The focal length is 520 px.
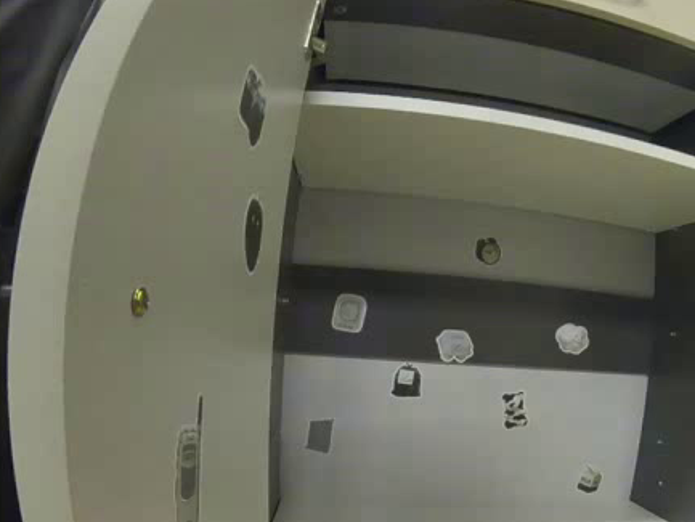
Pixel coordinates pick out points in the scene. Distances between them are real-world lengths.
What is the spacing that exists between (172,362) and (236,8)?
14.7cm

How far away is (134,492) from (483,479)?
0.616 metres

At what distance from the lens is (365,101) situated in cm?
40.6

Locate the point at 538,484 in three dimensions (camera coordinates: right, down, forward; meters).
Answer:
(0.262, 0.342, 0.605)

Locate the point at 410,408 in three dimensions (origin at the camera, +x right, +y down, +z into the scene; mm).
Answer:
(79, 214, 629)

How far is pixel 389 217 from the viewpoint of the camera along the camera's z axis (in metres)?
0.656

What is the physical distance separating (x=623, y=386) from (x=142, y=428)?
67.2cm

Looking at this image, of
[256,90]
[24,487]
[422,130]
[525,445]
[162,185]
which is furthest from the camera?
[525,445]

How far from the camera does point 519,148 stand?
0.447m

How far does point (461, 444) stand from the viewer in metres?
0.619

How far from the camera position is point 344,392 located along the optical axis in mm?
636

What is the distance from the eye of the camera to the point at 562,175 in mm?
498

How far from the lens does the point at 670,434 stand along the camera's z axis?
0.529 meters

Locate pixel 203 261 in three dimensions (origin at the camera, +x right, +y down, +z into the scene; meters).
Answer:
(-0.051, -0.002, 0.176)

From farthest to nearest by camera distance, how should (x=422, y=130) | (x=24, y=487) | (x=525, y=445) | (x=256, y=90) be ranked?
(x=525, y=445) → (x=422, y=130) → (x=256, y=90) → (x=24, y=487)

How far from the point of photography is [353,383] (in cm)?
63.7

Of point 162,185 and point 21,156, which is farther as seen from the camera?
point 21,156

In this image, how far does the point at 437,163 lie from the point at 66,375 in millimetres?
476

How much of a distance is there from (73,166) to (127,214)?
0.024m

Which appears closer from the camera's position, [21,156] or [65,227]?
[65,227]

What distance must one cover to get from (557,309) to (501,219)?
154mm

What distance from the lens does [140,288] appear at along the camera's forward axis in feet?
0.405

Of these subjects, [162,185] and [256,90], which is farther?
[256,90]
